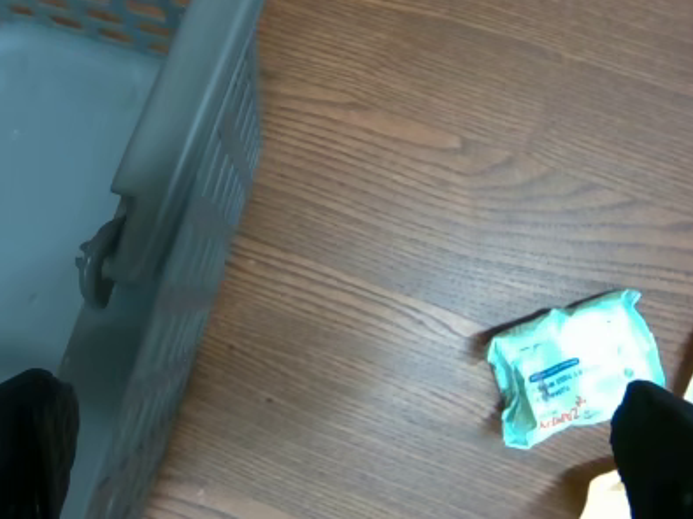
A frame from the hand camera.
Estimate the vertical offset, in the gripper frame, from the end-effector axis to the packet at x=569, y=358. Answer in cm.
Down: 17.7 centimetres.

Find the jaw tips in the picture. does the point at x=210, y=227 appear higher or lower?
Higher.

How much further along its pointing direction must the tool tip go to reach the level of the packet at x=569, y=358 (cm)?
21.5 centimetres.

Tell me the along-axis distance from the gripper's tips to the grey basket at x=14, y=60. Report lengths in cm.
33.6 centimetres.

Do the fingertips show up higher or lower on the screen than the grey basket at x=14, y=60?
Lower.

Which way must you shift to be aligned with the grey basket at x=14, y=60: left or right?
Left.

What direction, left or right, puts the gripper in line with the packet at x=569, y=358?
Right.

